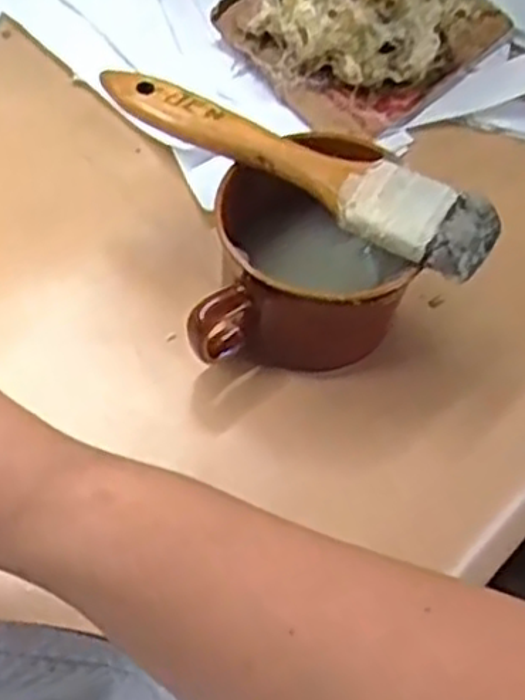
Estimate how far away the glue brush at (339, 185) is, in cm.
35.8
